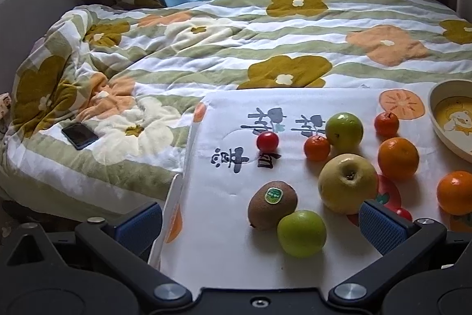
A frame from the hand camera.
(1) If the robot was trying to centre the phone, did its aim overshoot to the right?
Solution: Yes.
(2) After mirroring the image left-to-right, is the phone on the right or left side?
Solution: Right.
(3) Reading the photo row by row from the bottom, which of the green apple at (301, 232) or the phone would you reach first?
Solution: The green apple.
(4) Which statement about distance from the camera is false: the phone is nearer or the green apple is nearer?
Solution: The phone is nearer.
